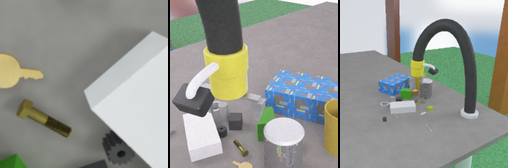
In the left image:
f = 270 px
Q1. Work out how far the bolt near (42, 118) is from the camera's viewpoint. (in centimetres) Round it.
A1. 21 centimeters.

Q2. How far into the scene is the box near (167, 116), counting from the camera? (in centimetres) Round it.
A2. 20 centimeters.

Q3. How far away from the viewer does the gear near (113, 148) sit? (in centimetres) Round it.
A3. 23 centimeters.

